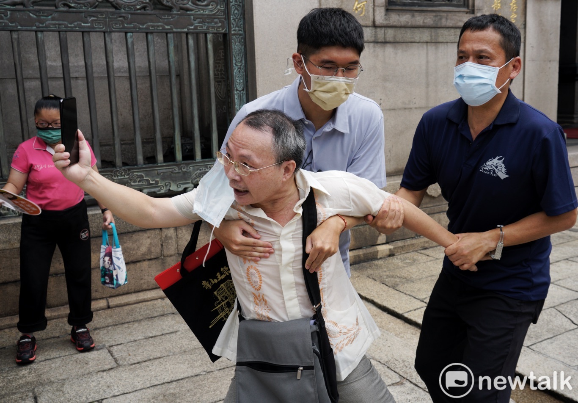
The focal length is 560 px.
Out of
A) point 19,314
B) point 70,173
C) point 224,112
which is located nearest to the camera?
point 70,173

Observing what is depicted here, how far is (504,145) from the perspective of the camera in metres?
2.44

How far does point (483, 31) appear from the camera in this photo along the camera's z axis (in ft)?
8.23

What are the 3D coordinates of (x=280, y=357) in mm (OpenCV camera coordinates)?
(-30, 565, 2012)

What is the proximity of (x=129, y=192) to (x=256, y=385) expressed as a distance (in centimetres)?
85

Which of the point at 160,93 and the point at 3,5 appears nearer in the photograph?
the point at 3,5

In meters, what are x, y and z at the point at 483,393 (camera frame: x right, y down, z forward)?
(0.83, 0.82, 2.38)

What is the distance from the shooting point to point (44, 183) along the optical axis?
4129 mm

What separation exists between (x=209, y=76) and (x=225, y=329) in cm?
349

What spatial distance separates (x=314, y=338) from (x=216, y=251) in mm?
591

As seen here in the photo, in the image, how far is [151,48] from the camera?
5.07 m

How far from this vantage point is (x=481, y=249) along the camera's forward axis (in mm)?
2426

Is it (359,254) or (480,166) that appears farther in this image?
(359,254)

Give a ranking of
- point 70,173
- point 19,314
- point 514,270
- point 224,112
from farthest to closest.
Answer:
point 224,112
point 19,314
point 514,270
point 70,173

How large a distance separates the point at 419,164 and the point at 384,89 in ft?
11.9

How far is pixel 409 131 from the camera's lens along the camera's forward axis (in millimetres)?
6566

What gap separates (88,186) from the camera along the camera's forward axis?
6.38 ft

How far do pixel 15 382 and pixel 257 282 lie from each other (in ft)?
8.33

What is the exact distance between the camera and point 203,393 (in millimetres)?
3596

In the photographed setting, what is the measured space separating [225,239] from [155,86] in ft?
11.2

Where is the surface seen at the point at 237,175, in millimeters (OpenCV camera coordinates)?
(-187, -94, 2006)

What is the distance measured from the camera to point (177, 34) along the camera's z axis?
654 cm

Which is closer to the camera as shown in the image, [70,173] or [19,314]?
[70,173]
